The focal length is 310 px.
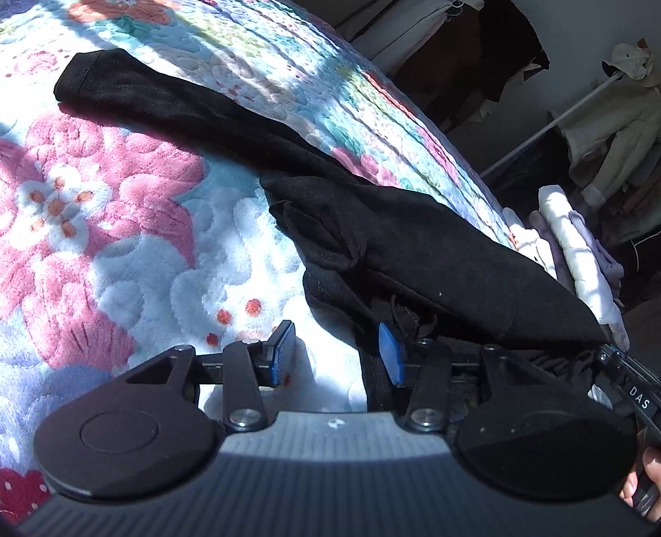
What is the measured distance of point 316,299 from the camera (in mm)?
175

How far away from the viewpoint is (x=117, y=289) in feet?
0.372

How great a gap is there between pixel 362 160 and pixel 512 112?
1.112 meters

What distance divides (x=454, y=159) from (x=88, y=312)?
31.40 inches

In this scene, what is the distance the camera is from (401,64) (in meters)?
0.877

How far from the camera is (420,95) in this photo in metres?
0.974

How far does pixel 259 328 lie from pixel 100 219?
0.098 meters

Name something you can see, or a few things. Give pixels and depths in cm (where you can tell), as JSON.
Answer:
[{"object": "black long-sleeved garment", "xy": [413, 256]}, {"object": "flowered quilt", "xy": [102, 215], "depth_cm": 11.9}]

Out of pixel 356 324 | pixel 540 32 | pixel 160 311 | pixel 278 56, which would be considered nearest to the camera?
pixel 160 311

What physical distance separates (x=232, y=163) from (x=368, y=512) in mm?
198

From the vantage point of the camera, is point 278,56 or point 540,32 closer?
point 278,56

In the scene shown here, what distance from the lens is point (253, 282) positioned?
0.539ft

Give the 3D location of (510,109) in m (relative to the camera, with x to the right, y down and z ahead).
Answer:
(0.741, -0.651, 0.995)

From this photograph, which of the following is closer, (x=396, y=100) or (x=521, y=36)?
(x=396, y=100)

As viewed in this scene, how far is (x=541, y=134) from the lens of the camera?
1.003m

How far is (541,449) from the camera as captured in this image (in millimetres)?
44

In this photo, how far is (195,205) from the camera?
15.8cm

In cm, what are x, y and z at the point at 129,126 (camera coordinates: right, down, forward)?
(-12.2, -8.4, 14.3)
